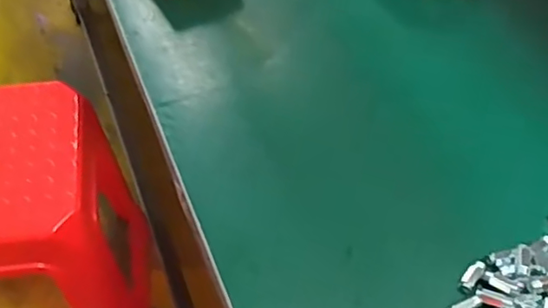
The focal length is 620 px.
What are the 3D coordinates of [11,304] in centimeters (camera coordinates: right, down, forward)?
(-61.1, 35.1, 138.2)

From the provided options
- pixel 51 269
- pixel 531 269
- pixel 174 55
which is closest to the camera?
pixel 531 269

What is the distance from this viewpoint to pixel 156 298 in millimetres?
1349

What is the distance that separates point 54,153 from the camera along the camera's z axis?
91.5 cm

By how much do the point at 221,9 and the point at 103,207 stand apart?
2.490 feet

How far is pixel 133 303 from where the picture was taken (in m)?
1.108

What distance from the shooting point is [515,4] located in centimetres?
73.0

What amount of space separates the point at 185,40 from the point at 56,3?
57.80 inches

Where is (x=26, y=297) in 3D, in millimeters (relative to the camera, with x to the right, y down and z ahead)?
(-582, 336, 1398)

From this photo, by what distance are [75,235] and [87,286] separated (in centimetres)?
11.1

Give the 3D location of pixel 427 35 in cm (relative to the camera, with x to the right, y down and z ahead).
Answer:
(17.3, -13.6, 72.6)

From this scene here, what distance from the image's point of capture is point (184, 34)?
72.1 cm

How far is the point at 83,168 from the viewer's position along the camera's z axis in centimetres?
92.4

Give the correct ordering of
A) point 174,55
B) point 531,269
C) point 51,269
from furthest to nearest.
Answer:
point 51,269 > point 174,55 > point 531,269

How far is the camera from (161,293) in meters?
1.343

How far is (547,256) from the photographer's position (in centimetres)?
54.0

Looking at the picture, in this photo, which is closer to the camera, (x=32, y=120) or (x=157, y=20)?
(x=157, y=20)

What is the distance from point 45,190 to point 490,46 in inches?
24.65

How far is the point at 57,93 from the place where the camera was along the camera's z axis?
0.980 metres

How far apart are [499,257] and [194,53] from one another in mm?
383

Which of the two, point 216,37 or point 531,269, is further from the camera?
point 216,37

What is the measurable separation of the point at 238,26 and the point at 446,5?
0.794ft
